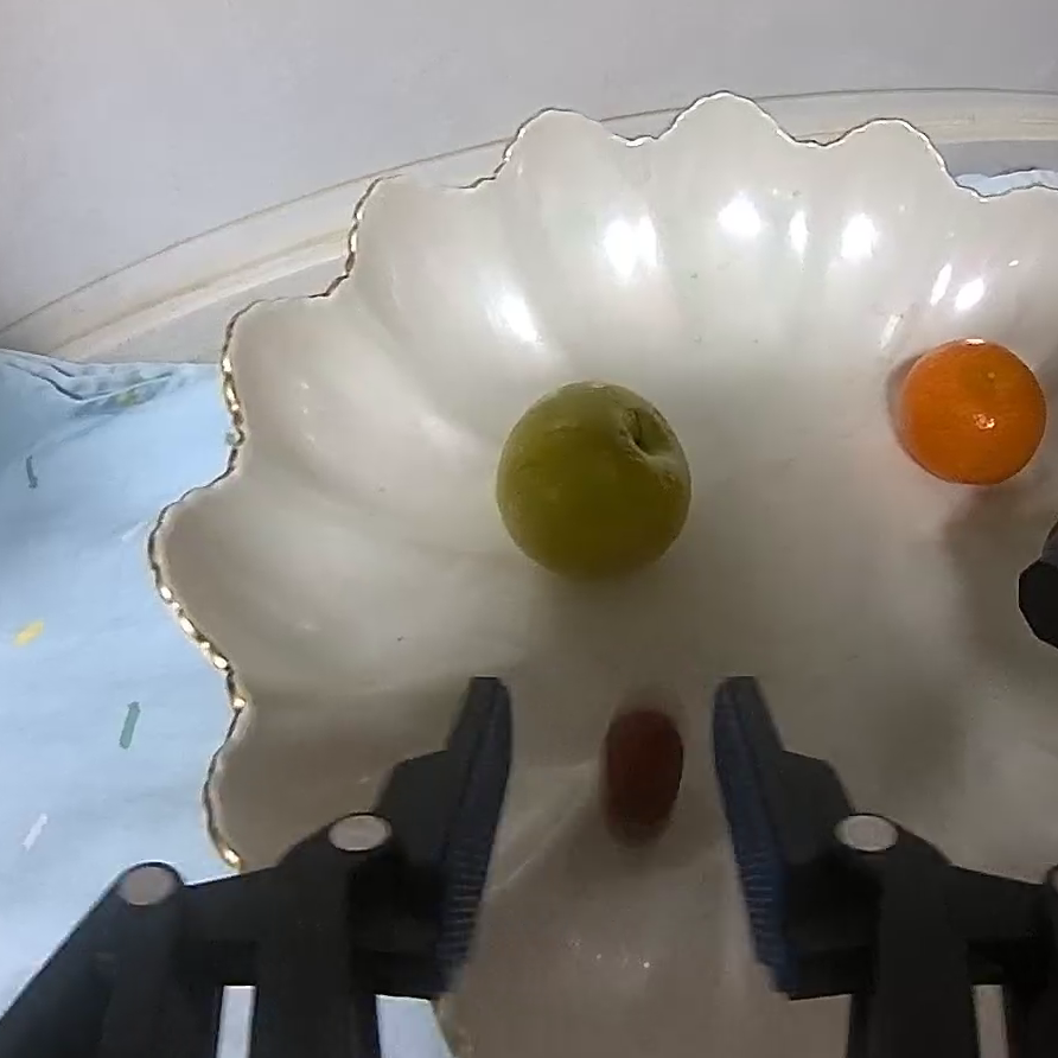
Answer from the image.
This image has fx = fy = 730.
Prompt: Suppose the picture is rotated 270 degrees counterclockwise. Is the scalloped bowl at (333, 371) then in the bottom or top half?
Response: top

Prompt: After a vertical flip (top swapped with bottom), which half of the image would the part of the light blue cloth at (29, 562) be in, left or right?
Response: left

